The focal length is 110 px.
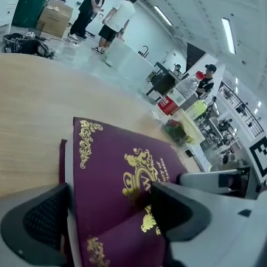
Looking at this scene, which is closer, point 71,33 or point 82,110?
point 82,110

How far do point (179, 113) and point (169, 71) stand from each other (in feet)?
7.256

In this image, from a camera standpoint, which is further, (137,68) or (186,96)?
(137,68)

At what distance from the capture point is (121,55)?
6.853 feet

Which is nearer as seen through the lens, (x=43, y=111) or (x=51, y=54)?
(x=43, y=111)

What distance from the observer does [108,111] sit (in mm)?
241

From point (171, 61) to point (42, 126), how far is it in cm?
708.5

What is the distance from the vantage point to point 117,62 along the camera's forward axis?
2.147 metres

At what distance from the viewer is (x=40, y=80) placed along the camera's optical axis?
5.74 inches

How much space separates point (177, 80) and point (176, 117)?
202.8 cm

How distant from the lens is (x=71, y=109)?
16.5 centimetres

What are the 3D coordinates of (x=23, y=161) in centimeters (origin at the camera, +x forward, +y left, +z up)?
(7.8, 11.0, -3.0)

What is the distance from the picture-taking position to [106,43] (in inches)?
87.70

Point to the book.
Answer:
(119, 186)

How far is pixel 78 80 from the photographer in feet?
0.754

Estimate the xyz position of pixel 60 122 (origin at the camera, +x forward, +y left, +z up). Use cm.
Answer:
(13.7, 10.3, 1.5)

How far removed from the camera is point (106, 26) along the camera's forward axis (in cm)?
183.7

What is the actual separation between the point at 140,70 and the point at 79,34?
2.314 metres
